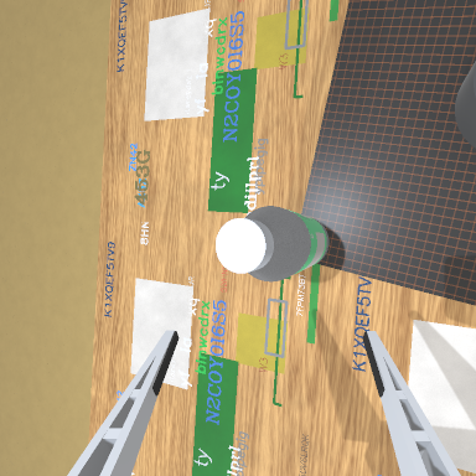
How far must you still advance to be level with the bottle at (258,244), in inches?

Around 2 inches.

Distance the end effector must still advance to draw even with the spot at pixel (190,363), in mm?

Around 125 millimetres.

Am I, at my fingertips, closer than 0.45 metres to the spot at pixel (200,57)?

Yep.

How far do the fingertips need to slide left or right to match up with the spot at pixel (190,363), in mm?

Left 104 millimetres.

